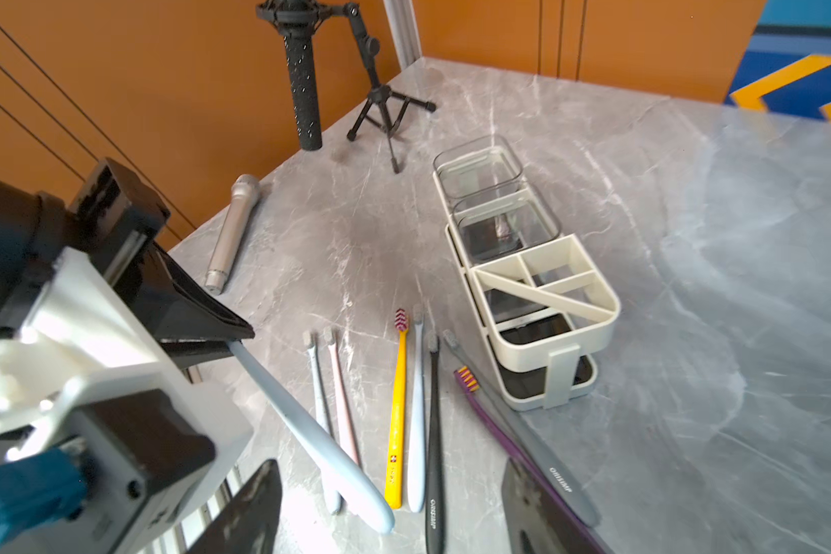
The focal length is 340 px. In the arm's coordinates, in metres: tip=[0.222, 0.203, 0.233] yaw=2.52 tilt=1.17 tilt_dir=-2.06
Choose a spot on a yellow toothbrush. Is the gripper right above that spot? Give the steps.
Yellow toothbrush: pixel (393, 468)
Where the gripper would land: (478, 543)
Gap right in the picture ≈ -0.065 m
Gap up in the picture ≈ 0.052 m
Picture right, in the arm's axes = (cos(yaw), sin(yaw)) = (cos(2.52), sin(2.52)) = (-0.813, 0.582)
Picture up, in the arm's axes = (-sin(yaw), cos(yaw)) = (-0.582, -0.813)
Move = gap right × picture right + gap up × picture up = -0.065 × (-0.813, 0.582) + 0.052 × (-0.582, -0.813) = (0.023, -0.080) m
Target = tip + move = (0.222, 0.203) + (0.023, -0.080) = (0.245, 0.123) m
Length of the move = √(0.023² + (-0.080)²) = 0.083 m
Lined up (within 0.02 m)? 0.083 ≥ 0.02, so no
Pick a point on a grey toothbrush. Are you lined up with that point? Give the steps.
Grey toothbrush: pixel (559, 476)
Where the gripper would land: (478, 543)
Gap right in the picture ≈ 0.069 m
Gap up in the picture ≈ 0.038 m
Picture right, in the arm's axes = (cos(yaw), sin(yaw)) = (cos(2.52), sin(2.52)) = (-0.813, 0.582)
Picture up, in the arm's axes = (-sin(yaw), cos(yaw)) = (-0.582, -0.813)
Move = gap right × picture right + gap up × picture up = 0.069 × (-0.813, 0.582) + 0.038 × (-0.582, -0.813) = (-0.078, 0.009) m
Target = tip + move = (0.222, 0.203) + (-0.078, 0.009) = (0.144, 0.212) m
Length of the move = √((-0.078)² + 0.009²) = 0.079 m
Lined up (within 0.02 m)? 0.079 ≥ 0.02, so no
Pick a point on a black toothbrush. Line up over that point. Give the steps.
Black toothbrush: pixel (434, 453)
Where the gripper would land: (478, 543)
Gap right in the picture ≈ -0.029 m
Gap up in the picture ≈ 0.061 m
Picture right, in the arm's axes = (cos(yaw), sin(yaw)) = (cos(2.52), sin(2.52)) = (-0.813, 0.582)
Picture up, in the arm's axes = (-sin(yaw), cos(yaw)) = (-0.582, -0.813)
Move = gap right × picture right + gap up × picture up = -0.029 × (-0.813, 0.582) + 0.061 × (-0.582, -0.813) = (-0.012, -0.066) m
Target = tip + move = (0.222, 0.203) + (-0.012, -0.066) = (0.210, 0.137) m
Length of the move = √((-0.012)² + (-0.066)²) = 0.067 m
Lined up already (within 0.02 m)? 0.067 ≥ 0.02, so no
